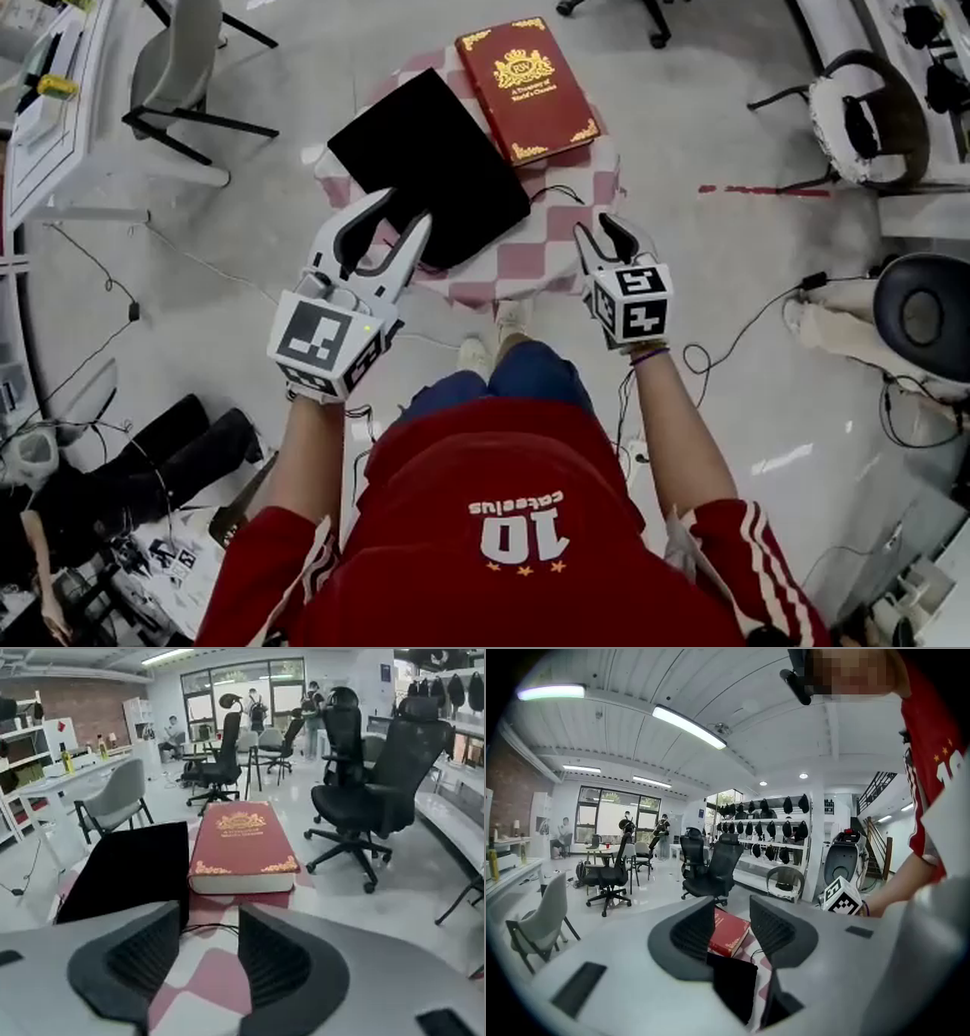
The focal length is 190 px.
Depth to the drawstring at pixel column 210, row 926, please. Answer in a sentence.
It's roughly 0.26 m from the lens.

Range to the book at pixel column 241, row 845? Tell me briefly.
Close to 0.34 m.

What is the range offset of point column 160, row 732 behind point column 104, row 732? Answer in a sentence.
It's 1.29 m deeper.

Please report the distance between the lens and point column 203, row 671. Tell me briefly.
Somewhere near 3.34 m.

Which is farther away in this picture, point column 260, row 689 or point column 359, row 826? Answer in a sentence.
Point column 260, row 689 lies farther out.

